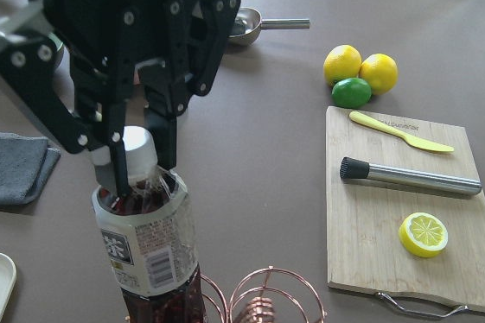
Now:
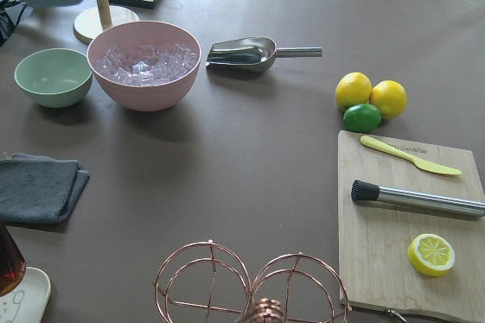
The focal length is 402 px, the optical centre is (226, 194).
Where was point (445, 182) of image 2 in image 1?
[438, 159]
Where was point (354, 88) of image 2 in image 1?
[343, 61]
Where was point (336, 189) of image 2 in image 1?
[324, 167]
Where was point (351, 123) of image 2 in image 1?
[340, 98]
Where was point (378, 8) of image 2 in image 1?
out of view
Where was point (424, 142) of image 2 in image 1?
[415, 119]
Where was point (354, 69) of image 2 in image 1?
[344, 42]
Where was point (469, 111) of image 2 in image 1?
[461, 87]
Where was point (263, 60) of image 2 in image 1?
[247, 32]
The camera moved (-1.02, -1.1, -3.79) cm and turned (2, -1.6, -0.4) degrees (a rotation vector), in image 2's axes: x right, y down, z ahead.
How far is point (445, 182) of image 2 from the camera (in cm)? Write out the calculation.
Same point in image 1: (438, 159)
Lens distortion: small
Without the rotation = (438, 159) rotated by (-2, 1.6, 0.4) degrees = (452, 174)
Parallax in y = 174 - 182 = -8 px, too small to triangulate
Depth ≈ 66.9 cm
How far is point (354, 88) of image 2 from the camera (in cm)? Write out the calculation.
Same point in image 1: (343, 61)
Lens distortion: small
Without the rotation = (343, 61) rotated by (-2, 1.6, 0.4) degrees = (355, 76)
Parallax in y = 76 - 88 = -12 px
Pixels from centre = 76 - 194 = -118 px
Depth = (focal length · move down - pixels from centre · move ahead) / parallax = (402 · (-1.1) - (-118) · (-3.79)) / (-12) = (-442.2 - 447.22) / (-12) = -889.42 / (-12) = 74.1 cm
